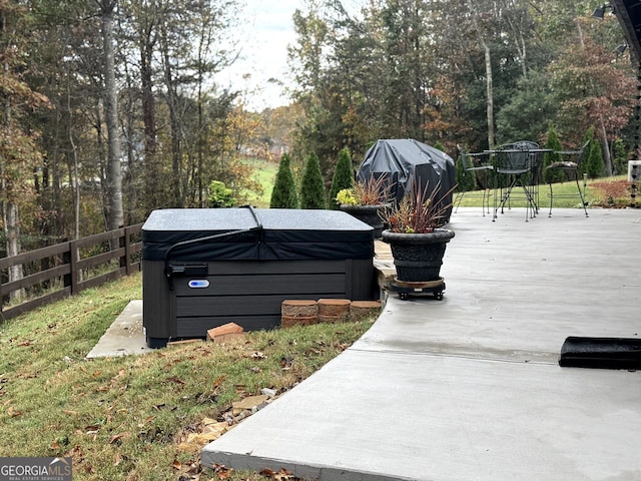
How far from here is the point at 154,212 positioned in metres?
6.09

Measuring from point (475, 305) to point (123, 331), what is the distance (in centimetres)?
287

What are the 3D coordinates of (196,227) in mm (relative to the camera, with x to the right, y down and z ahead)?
(-931, -94, 4867)

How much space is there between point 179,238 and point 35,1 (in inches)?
369

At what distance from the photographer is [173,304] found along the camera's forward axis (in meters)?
4.75

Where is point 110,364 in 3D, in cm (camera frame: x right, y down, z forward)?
(-137, 81, 421)

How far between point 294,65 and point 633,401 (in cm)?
2455

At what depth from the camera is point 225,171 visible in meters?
16.4

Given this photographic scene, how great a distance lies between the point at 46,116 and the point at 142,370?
11930 mm

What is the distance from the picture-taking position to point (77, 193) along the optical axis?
571 inches

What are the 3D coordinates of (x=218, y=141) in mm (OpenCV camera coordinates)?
(-2639, -2561, 16781)

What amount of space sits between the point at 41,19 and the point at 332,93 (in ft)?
43.3

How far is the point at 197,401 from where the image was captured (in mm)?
3113

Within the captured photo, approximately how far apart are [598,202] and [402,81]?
43.4 feet

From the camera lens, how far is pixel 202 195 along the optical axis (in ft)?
52.9

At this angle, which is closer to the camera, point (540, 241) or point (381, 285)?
point (381, 285)

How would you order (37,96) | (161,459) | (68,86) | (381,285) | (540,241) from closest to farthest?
(161,459), (381,285), (540,241), (37,96), (68,86)

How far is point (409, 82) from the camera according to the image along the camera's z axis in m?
23.5

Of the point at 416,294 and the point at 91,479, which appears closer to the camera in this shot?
the point at 91,479

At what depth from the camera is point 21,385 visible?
4359mm

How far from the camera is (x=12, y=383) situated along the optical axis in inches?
178

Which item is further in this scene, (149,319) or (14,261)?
(14,261)

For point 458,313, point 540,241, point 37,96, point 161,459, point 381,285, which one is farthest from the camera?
point 37,96
